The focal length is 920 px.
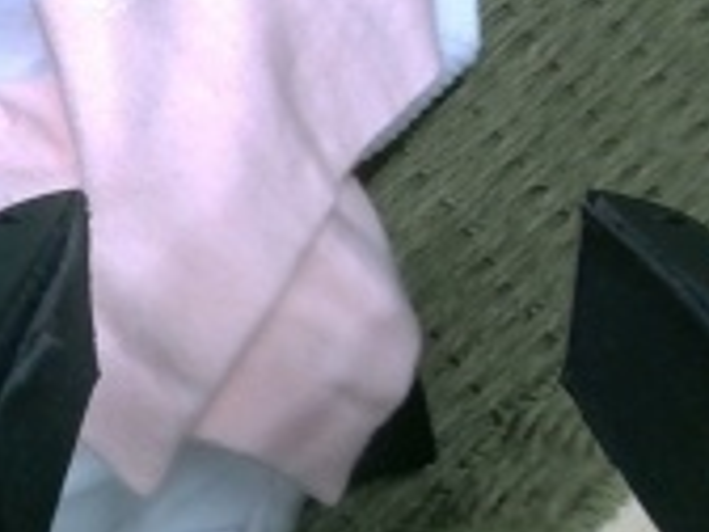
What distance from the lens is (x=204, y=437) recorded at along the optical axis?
6.70 inches

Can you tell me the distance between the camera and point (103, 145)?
0.528 feet

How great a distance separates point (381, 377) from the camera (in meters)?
0.181

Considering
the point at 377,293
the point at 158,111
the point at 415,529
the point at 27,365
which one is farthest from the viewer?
the point at 415,529

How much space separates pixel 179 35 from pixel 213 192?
0.097 ft

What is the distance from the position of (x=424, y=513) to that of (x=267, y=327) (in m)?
0.076

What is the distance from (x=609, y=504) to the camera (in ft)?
0.545

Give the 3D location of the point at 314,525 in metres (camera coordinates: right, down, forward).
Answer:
(-0.010, 0.061, 0.220)

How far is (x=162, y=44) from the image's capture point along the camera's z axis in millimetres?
163

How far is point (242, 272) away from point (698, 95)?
6.30 inches

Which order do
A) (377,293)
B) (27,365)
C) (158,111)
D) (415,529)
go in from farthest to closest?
(415,529)
(377,293)
(158,111)
(27,365)

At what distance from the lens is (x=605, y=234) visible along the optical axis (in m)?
0.097

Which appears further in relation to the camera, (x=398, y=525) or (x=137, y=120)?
(x=398, y=525)

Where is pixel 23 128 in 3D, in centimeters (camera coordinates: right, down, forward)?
(-6.4, -2.6, 16.8)

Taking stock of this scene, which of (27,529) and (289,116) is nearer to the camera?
(27,529)

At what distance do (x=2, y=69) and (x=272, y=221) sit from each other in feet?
0.226

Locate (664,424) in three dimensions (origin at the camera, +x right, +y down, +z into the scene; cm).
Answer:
(2.8, 1.4, 8.9)

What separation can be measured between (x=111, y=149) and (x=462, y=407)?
116 millimetres

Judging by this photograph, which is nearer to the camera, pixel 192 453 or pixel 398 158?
pixel 192 453

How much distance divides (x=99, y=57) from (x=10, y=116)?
22 millimetres

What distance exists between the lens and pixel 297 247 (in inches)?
6.96

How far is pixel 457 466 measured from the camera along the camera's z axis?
23.2cm

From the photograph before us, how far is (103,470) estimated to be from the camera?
0.176 meters
